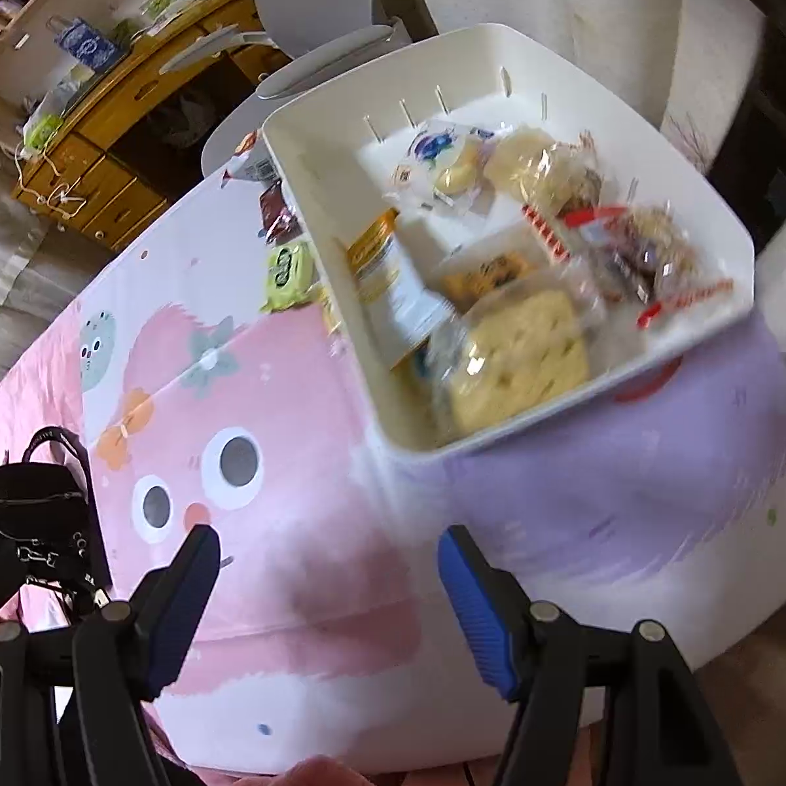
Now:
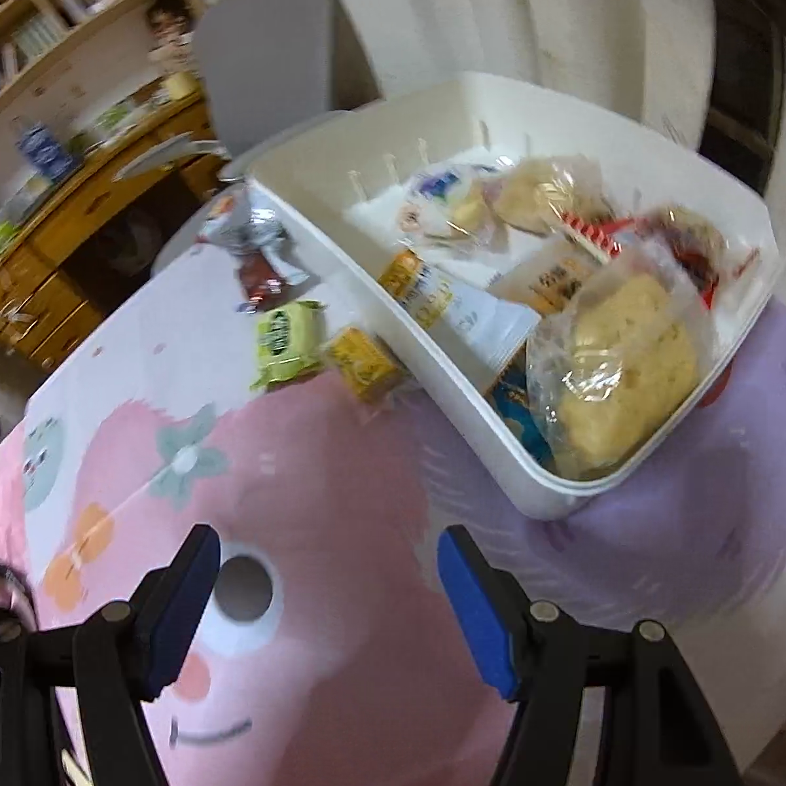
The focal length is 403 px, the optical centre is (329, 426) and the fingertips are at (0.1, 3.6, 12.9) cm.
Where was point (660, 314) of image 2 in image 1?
[557, 332]
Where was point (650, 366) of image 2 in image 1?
[526, 375]
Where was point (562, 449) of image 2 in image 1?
[446, 419]
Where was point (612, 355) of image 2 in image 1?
[491, 360]
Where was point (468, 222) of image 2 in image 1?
[454, 187]
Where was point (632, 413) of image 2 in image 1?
[496, 408]
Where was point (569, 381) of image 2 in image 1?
[453, 372]
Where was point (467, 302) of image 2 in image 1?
[403, 285]
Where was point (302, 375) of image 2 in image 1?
[296, 306]
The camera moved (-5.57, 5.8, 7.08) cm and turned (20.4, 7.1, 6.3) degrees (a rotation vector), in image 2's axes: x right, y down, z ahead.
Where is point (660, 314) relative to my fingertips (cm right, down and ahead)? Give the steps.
Same point in image 1: (557, 332)
Lens distortion: too large to triangulate
Depth by eye ≈ 12.7 cm
Right of the camera ≈ 14.5 cm
Down from the camera ≈ -4.9 cm
From the fingertips = (right, down, depth) - fingertips = (14.5, -4.9, 12.7) - (0.1, 3.6, 12.9) = (14.4, -8.5, -0.2) cm
Between the fingers? no
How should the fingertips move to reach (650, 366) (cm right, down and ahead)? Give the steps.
Same point in image 1: (526, 375)
Lens distortion: too large to triangulate
Depth by eye ≈ 12.6 cm
Right of the camera ≈ 13.3 cm
Down from the camera ≈ -2.5 cm
From the fingertips = (right, down, depth) - fingertips = (13.3, -2.5, 12.6) - (0.1, 3.6, 12.9) = (13.2, -6.1, -0.3) cm
Between the fingers? no
